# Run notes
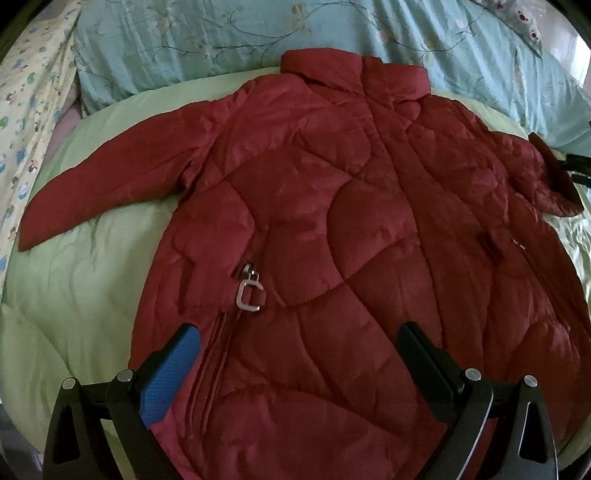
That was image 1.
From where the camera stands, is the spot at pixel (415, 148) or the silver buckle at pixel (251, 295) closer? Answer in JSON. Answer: {"answer": "silver buckle at pixel (251, 295)"}
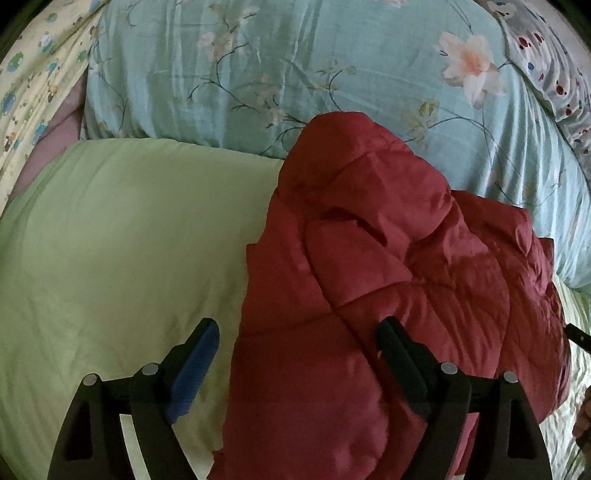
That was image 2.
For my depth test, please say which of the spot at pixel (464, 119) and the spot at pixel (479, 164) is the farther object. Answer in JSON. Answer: {"answer": "spot at pixel (479, 164)"}
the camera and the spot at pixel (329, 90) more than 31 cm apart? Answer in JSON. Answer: {"answer": false}
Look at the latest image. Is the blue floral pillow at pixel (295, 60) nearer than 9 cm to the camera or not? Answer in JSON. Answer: {"answer": false}
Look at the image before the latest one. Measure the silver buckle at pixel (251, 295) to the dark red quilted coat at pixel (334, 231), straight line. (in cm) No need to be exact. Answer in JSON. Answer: {"answer_cm": 9}
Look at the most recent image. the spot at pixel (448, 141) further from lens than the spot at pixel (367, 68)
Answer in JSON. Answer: {"answer": true}
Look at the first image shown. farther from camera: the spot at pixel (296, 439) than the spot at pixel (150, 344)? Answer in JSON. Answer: {"answer": false}
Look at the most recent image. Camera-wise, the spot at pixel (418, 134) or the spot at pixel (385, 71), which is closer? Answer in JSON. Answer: {"answer": "spot at pixel (385, 71)"}
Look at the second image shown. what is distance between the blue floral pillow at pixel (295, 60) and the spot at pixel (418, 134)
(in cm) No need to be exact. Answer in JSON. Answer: {"answer_cm": 16}
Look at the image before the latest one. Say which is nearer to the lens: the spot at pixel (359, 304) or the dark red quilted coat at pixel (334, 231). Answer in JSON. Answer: {"answer": "spot at pixel (359, 304)"}
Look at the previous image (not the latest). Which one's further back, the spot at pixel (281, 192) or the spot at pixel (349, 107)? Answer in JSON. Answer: {"answer": "spot at pixel (349, 107)"}
